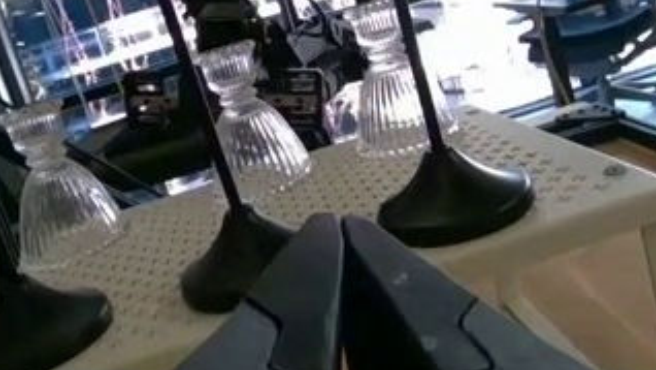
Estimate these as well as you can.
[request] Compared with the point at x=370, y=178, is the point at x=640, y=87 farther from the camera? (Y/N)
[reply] Y.
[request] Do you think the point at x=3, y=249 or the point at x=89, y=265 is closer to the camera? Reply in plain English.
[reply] The point at x=89, y=265 is nearer.
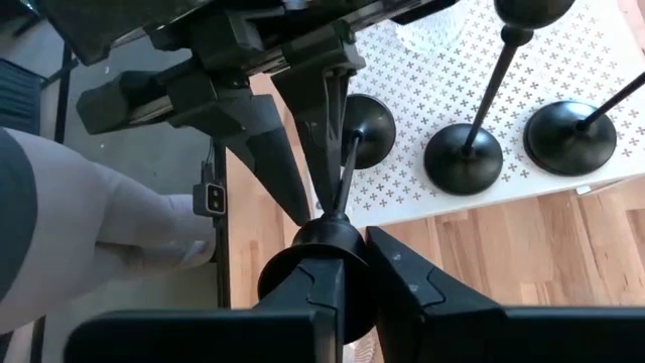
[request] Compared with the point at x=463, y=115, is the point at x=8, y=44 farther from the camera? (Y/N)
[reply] Y.
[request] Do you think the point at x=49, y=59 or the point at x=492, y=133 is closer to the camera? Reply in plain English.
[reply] The point at x=492, y=133 is nearer.
